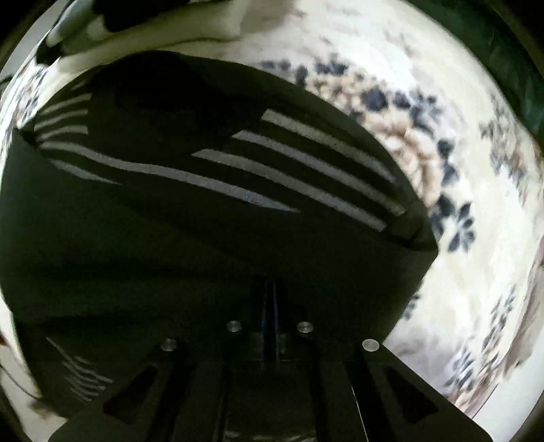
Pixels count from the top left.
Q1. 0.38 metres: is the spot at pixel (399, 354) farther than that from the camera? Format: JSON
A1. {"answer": false}

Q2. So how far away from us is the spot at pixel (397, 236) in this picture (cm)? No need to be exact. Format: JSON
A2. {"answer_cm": 16}

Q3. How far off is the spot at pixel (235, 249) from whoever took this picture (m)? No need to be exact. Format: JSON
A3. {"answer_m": 0.15}

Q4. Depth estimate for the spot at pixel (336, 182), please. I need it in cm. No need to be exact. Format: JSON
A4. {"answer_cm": 16}

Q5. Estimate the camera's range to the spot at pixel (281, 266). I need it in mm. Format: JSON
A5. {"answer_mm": 145}

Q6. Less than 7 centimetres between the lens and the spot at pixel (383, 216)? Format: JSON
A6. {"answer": false}

